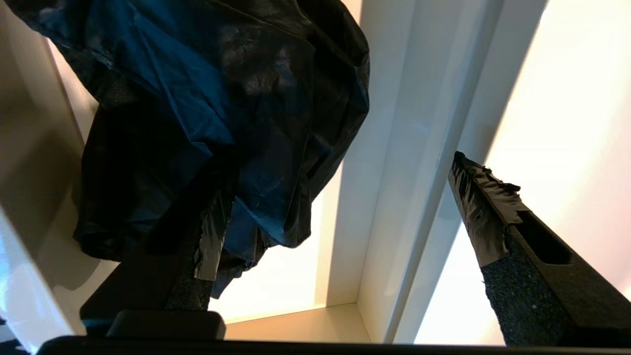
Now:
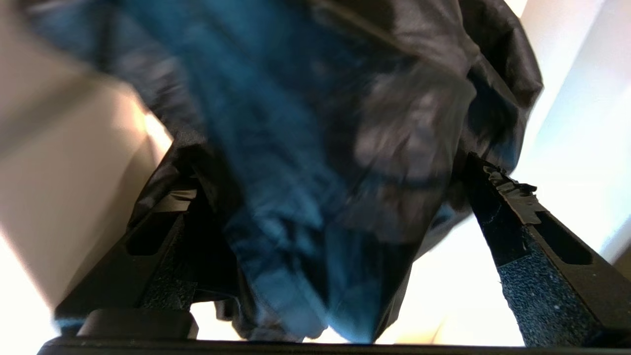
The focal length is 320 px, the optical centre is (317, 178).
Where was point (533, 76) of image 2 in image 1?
[361, 44]
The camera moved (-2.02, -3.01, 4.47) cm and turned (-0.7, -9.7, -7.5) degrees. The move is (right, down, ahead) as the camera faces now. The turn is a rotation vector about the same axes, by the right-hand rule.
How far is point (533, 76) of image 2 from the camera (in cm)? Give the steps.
Match in image 1: (361, 44)
Lens distortion: small
With the camera's turn undone = (361, 44) rotated by (0.7, 9.7, 7.5) degrees = (437, 44)
Shift in x = 437 - 533 = -96 px
Pixels from centre = 437 - 317 = 120 px
Depth = (focal length * move right - pixels from centre * move ahead) / shift = (320 * (-2.02) - 120 * 4.47) / (-96) = (-646.4 - 536.4) / (-96) = -1182.8 / (-96) = 12.3 cm
